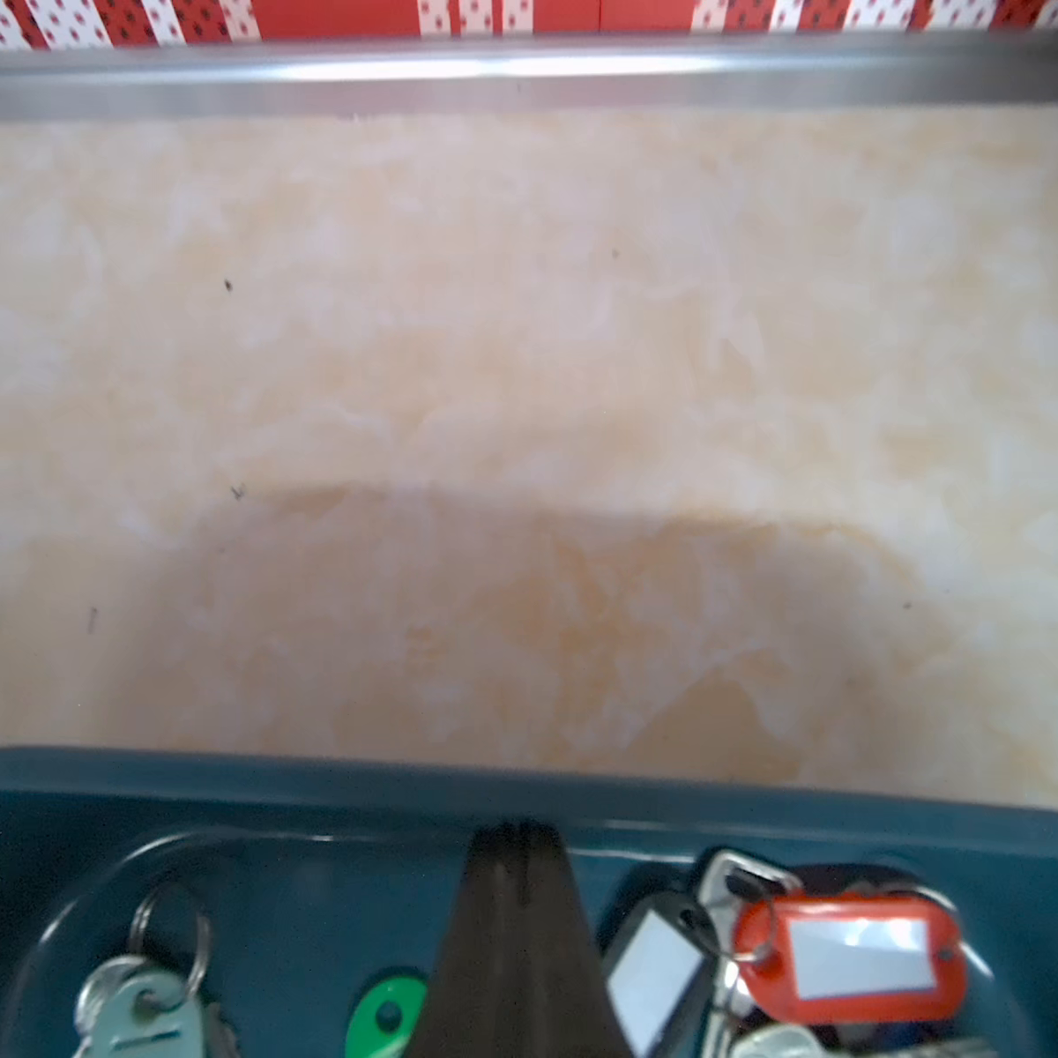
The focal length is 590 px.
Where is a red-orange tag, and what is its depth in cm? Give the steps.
Location: (869, 960)
Edge pixels: (763, 960), (964, 960)
Size in pixels = 964 − 763 = 201 px
Physical size ≈ 4.4 cm
Depth = focal length × physical size ÷ size in pixels = 590 × 4.4 ÷ 201 = 12.9 cm
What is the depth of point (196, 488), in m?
0.170
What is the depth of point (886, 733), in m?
0.152
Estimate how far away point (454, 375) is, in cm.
18.2
